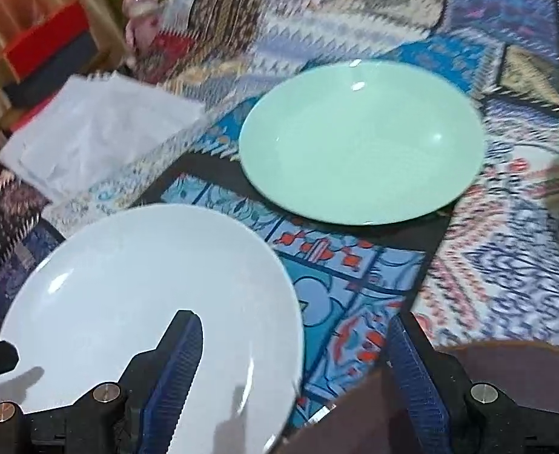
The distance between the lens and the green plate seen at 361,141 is 0.272 meters.
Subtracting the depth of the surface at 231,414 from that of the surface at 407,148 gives 0.098 meters.
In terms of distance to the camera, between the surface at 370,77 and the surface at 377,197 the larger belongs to the surface at 370,77.
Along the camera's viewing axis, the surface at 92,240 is 0.239 meters out.
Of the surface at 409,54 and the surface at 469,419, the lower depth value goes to the surface at 469,419.
